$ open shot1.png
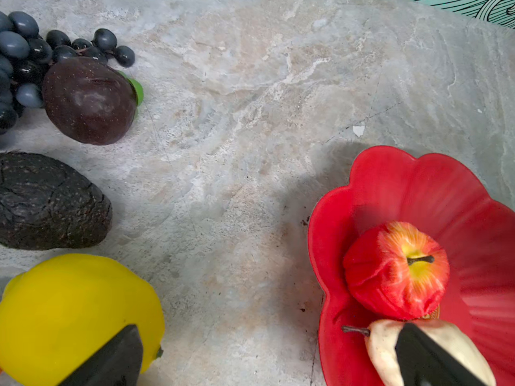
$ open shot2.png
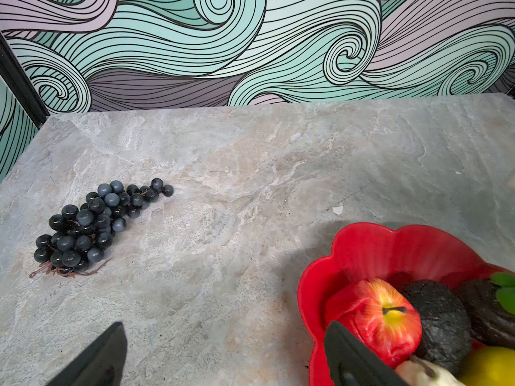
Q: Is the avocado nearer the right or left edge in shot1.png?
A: left
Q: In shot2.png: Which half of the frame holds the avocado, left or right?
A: right
